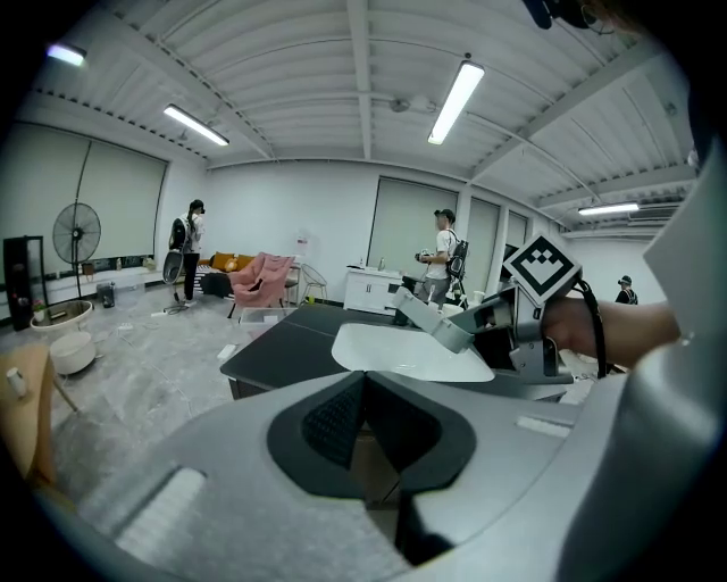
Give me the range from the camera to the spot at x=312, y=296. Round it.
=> The depth is 318cm.
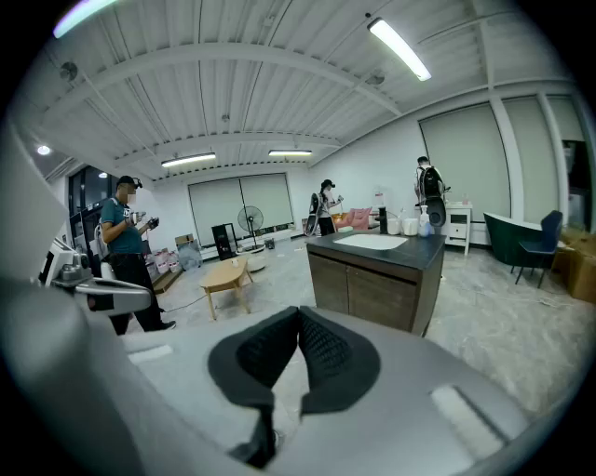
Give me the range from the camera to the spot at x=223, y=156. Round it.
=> The depth is 334cm.
